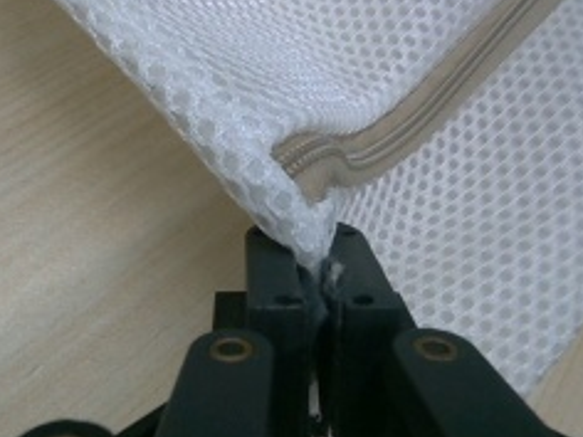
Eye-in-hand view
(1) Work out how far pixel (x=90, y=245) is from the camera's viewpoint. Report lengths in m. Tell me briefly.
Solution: From the lens, pixel (x=90, y=245) is about 0.115 metres away.
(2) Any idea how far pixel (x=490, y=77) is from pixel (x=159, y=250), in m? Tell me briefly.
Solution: A string stretched from pixel (x=490, y=77) to pixel (x=159, y=250) would measure 0.104 metres.
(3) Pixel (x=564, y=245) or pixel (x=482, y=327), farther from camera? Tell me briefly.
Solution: Given pixel (x=564, y=245) and pixel (x=482, y=327), the farther one from the lens is pixel (x=564, y=245).
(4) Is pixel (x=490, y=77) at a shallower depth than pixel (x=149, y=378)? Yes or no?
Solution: No.
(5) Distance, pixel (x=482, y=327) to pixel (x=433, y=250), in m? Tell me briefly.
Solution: The distance separating pixel (x=482, y=327) and pixel (x=433, y=250) is roughly 0.020 metres.
